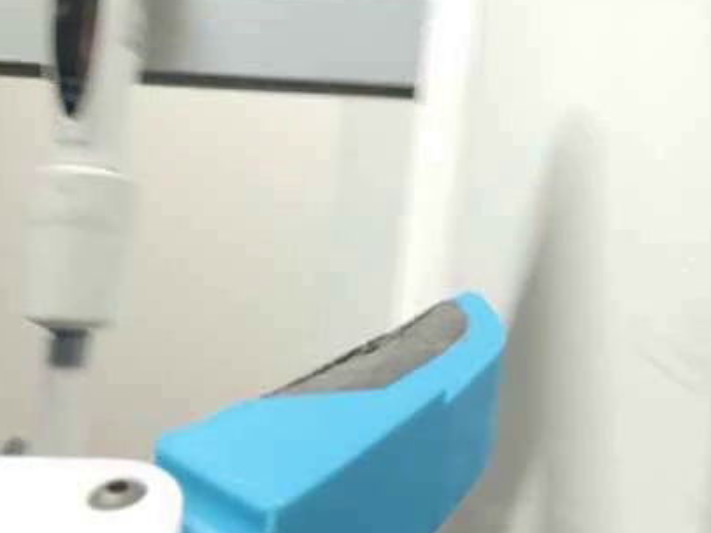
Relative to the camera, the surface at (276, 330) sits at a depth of 98.4 cm.
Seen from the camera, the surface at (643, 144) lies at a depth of 28.5 cm.
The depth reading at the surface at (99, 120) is 28.5 cm.
